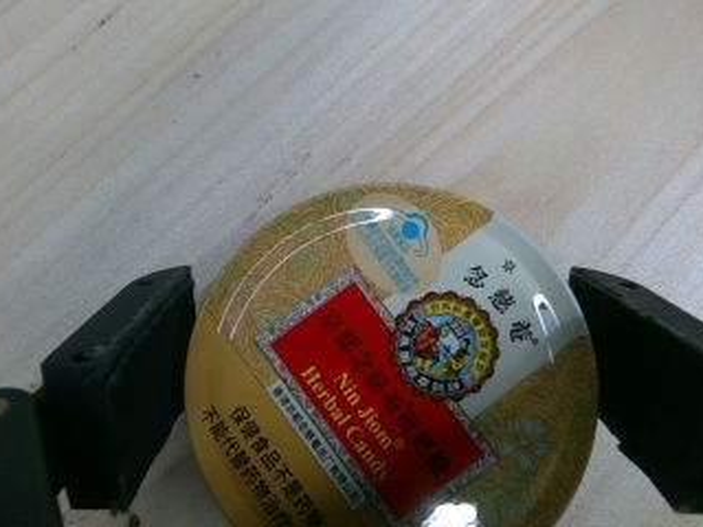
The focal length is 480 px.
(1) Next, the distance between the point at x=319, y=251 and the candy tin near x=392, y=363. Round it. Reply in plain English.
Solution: From the point at x=319, y=251 to the candy tin near x=392, y=363 it is 1 inch.
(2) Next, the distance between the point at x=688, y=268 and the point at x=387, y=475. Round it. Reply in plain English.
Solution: From the point at x=688, y=268 to the point at x=387, y=475 it is 3 inches.
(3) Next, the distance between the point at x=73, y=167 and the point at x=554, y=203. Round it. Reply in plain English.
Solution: From the point at x=73, y=167 to the point at x=554, y=203 it is 4 inches.
